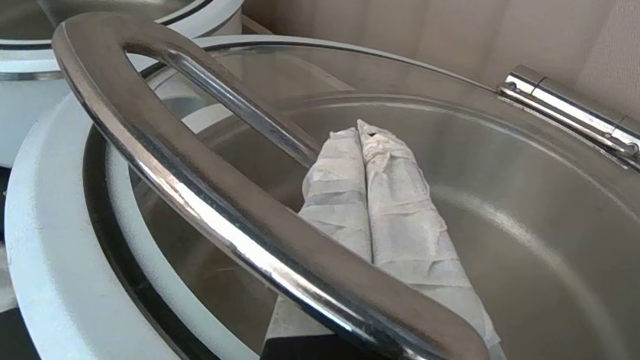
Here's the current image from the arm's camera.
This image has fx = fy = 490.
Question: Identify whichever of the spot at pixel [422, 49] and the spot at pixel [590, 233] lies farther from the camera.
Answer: the spot at pixel [422, 49]

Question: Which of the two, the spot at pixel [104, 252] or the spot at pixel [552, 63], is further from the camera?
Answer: the spot at pixel [552, 63]

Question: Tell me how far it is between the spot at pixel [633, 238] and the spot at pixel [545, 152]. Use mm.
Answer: about 78mm

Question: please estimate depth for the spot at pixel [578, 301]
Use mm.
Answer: about 294mm

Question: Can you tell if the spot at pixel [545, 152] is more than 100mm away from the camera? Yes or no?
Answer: yes

